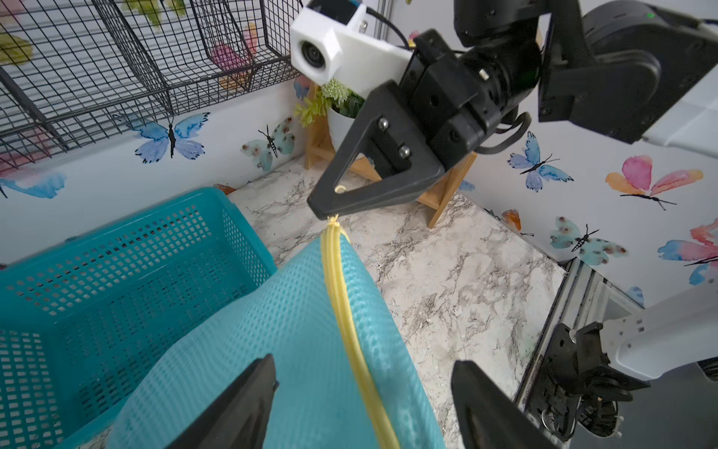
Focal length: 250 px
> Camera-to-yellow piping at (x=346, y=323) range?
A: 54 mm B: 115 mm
B
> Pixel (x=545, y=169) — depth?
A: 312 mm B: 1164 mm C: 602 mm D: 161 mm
C
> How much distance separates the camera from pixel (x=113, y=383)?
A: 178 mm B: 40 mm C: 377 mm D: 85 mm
C
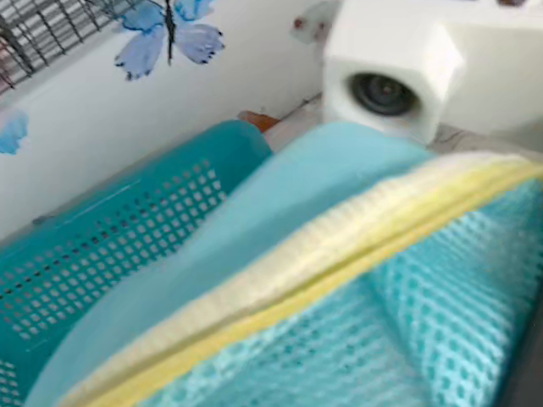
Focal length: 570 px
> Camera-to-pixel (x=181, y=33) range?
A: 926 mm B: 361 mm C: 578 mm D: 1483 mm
C
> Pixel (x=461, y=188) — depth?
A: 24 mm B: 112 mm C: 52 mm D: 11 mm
B
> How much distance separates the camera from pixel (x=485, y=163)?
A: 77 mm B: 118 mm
B
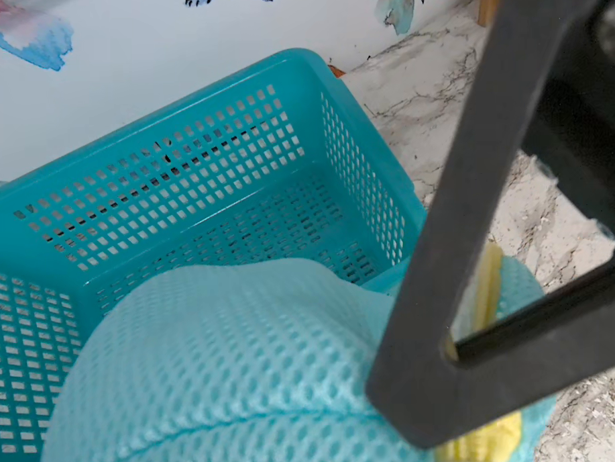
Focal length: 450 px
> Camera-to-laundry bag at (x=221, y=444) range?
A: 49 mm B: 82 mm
B
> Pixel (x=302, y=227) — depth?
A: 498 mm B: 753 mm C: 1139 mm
A
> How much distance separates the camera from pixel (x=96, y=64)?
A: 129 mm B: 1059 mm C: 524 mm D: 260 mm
C
